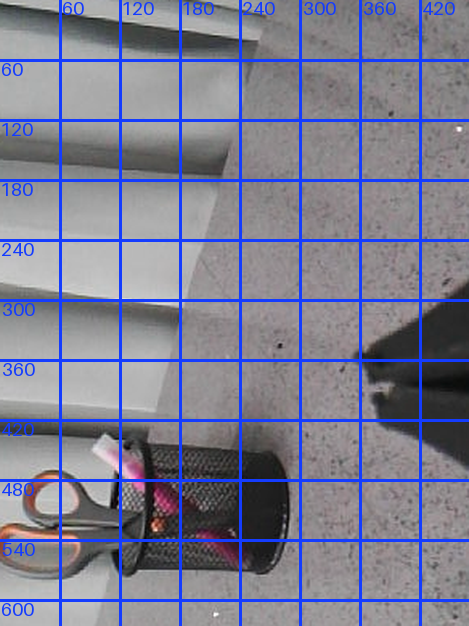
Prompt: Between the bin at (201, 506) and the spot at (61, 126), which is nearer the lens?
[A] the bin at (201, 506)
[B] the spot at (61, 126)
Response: [A]

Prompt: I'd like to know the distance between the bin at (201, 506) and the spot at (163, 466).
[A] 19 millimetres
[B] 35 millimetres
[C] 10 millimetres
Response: [B]

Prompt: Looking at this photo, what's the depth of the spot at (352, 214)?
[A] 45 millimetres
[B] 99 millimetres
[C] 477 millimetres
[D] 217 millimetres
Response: [C]

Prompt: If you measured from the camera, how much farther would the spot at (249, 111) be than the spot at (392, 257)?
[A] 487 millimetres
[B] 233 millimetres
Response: [B]

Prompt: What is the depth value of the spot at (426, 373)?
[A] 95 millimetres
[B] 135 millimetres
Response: [A]

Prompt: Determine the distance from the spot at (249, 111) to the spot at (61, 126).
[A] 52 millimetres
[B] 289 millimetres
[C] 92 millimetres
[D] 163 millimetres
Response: [D]

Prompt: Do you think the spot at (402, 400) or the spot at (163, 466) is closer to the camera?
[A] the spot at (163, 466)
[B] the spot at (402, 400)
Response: [B]

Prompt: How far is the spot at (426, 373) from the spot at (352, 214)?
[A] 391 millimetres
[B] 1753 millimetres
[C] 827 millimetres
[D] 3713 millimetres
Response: [A]

